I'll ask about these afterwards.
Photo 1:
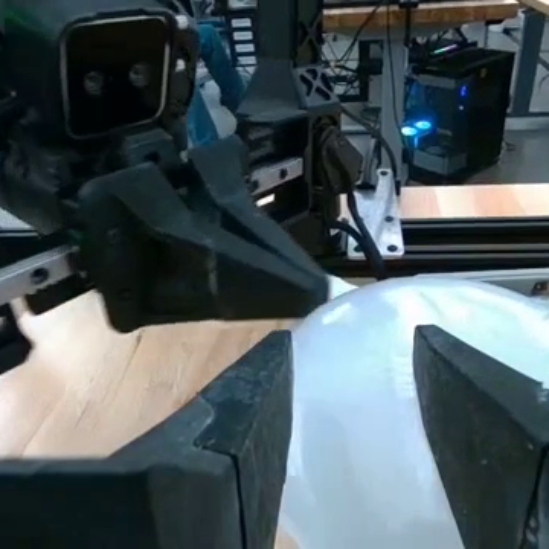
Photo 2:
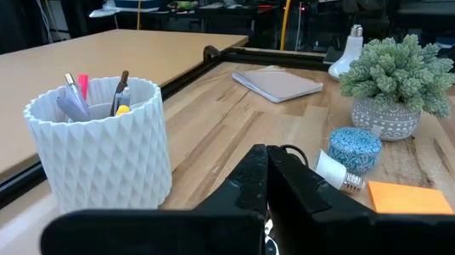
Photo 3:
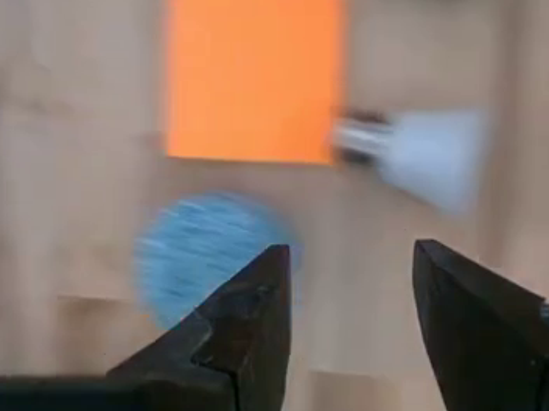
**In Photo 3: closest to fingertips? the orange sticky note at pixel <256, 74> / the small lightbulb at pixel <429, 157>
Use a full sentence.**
Between the orange sticky note at pixel <256, 74> and the small lightbulb at pixel <429, 157>, the end effector is closest to the small lightbulb.

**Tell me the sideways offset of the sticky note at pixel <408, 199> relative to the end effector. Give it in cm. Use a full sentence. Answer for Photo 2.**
To be in line with the sticky note at pixel <408, 199>, the fingertips should slide 17.8 cm right.

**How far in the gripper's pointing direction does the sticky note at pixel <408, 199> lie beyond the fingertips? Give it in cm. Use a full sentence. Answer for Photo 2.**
In the gripper's forward direction, the gap from the tips to the sticky note at pixel <408, 199> measures 14.8 cm.

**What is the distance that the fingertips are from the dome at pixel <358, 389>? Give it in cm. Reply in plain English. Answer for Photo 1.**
Distance from the fingertips to the dome at pixel <358, 389>: 2.0 cm.

